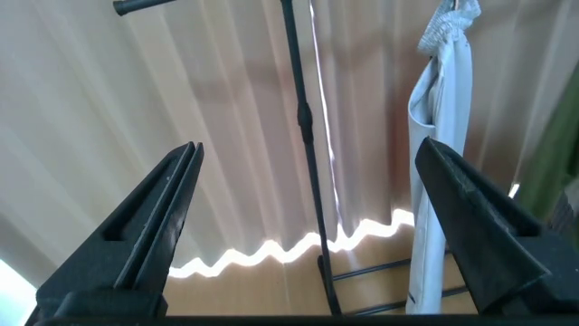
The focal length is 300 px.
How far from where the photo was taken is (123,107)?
34.27 inches

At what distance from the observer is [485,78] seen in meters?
1.00

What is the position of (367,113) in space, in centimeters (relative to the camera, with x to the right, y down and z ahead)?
(27.8, -16.5, 100.8)

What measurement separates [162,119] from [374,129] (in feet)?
2.33

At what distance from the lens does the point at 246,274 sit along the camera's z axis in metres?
1.32

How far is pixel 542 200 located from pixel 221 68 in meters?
1.35

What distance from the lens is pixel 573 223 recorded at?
91.2 centimetres

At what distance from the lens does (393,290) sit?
112.9cm

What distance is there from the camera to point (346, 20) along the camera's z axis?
2.718ft

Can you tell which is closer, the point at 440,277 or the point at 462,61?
the point at 462,61

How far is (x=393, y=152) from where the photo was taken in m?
1.12

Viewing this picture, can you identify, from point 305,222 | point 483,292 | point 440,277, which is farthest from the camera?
point 305,222

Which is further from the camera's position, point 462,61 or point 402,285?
point 402,285

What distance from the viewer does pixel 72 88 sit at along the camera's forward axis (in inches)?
32.13

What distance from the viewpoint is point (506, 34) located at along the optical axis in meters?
0.92

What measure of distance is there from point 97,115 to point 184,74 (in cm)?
29.0

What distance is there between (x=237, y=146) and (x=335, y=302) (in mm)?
690

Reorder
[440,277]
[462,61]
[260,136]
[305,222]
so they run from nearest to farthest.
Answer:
[462,61] → [440,277] → [260,136] → [305,222]

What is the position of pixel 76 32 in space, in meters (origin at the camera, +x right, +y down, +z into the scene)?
(-0.529, -0.326, 0.738)

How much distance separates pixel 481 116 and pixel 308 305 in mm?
977

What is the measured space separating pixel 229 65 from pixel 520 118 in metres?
1.10

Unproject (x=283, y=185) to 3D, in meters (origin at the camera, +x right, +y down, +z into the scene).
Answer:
(-0.011, 0.091, 1.156)

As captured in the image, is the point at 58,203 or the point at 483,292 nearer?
the point at 483,292
